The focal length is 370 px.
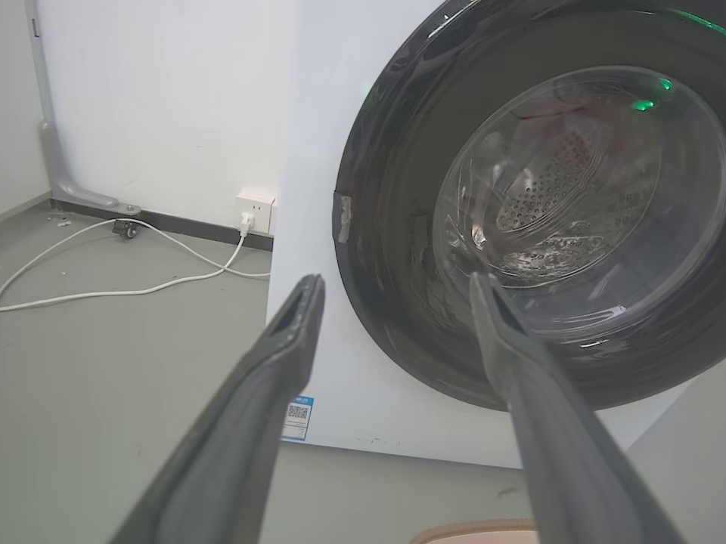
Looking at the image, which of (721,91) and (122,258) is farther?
(122,258)

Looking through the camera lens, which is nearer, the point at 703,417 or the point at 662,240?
the point at 662,240

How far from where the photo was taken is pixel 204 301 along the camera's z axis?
928 millimetres

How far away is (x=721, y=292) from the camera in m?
0.359

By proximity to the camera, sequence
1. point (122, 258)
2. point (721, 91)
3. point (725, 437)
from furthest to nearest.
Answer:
point (122, 258)
point (725, 437)
point (721, 91)

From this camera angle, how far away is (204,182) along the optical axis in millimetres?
1063

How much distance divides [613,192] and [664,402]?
1.243 ft

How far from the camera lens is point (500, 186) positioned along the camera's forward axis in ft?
1.261

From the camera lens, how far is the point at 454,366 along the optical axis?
0.440 m

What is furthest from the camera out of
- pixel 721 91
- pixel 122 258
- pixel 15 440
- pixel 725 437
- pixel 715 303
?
pixel 122 258

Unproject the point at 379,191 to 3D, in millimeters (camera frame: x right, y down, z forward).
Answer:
(15, -74, 337)

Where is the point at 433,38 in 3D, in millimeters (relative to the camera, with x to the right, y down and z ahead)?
(52, -174, 264)

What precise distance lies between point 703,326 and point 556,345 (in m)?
0.166

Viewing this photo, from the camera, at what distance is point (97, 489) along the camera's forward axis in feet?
1.810

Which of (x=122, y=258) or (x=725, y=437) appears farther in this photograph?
(x=122, y=258)

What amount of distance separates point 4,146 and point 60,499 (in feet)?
2.619

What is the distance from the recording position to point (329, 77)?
1.010 feet

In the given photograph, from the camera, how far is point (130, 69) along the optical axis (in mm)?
893

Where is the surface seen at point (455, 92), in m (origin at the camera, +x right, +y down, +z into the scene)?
(0.075, -0.147, 0.291)

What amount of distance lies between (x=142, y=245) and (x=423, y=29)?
104.1 centimetres

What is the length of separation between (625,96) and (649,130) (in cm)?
5.1

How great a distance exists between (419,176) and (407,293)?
0.129 meters

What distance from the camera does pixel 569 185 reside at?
0.383 m
